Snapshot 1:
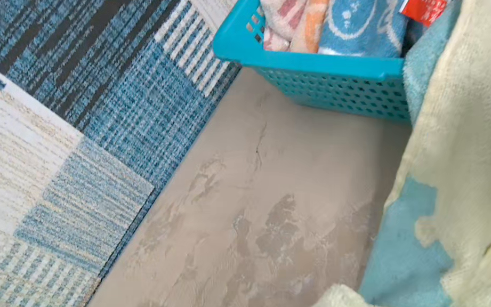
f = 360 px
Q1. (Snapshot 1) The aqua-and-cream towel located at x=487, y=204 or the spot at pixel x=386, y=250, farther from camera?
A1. spot at pixel x=386, y=250

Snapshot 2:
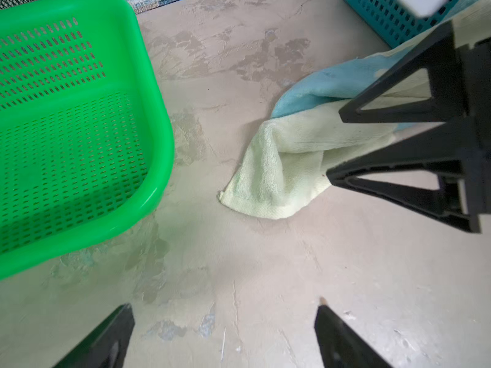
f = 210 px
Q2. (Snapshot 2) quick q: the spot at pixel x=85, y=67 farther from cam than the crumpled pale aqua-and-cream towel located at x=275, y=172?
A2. yes

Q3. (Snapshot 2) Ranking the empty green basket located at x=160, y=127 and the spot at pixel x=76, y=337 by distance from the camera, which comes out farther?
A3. spot at pixel x=76, y=337

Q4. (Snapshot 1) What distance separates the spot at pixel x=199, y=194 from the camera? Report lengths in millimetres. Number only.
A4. 433

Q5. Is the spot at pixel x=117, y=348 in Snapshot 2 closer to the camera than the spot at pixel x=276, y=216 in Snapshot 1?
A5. yes

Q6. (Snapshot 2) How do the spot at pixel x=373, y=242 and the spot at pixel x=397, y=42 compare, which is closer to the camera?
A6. spot at pixel x=373, y=242

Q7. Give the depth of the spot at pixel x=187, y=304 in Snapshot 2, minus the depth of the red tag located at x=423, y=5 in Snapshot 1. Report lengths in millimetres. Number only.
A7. -40

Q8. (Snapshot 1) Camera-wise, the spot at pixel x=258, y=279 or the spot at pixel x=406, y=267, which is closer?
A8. spot at pixel x=406, y=267

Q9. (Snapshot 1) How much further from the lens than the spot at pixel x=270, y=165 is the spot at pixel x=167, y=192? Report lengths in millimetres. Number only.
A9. 75

